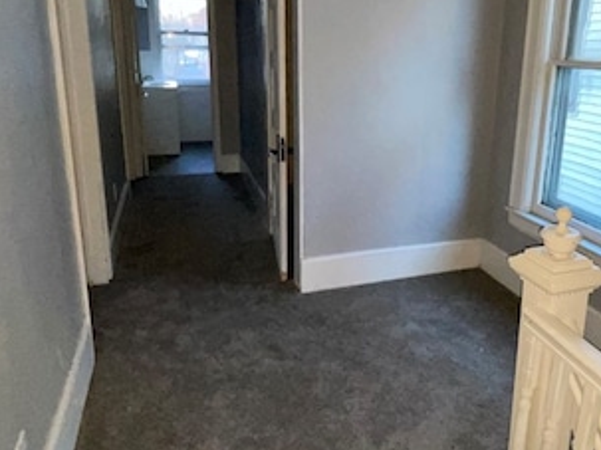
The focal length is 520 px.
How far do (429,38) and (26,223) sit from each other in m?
2.02

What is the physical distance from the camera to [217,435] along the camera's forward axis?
77.8 inches

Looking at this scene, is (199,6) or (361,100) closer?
(361,100)

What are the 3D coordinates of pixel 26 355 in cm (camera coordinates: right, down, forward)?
(-72, 34, 155)

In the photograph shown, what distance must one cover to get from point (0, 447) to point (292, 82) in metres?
1.96

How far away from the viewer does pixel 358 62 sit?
8.37 feet

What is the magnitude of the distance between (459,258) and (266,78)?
1589 millimetres

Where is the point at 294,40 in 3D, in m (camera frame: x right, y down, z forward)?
(-0.02, -0.95, 2.58)

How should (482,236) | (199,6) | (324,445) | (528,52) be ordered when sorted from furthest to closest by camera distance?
(199,6) > (482,236) > (528,52) > (324,445)

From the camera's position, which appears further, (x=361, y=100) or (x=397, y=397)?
(x=361, y=100)

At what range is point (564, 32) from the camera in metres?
2.29

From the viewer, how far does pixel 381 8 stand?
248cm

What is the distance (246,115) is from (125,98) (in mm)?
1054

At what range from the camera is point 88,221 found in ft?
10.00

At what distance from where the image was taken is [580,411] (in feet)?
3.48

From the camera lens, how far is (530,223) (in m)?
2.61

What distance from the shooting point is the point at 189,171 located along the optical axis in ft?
18.0

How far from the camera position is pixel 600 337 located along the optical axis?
223 cm

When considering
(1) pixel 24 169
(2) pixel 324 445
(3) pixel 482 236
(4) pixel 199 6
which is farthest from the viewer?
(4) pixel 199 6

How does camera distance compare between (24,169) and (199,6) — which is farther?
(199,6)

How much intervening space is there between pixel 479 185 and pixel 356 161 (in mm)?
811

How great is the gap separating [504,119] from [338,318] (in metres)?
1.42

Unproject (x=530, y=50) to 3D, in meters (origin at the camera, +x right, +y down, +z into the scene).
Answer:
(1.18, -0.89, 2.43)
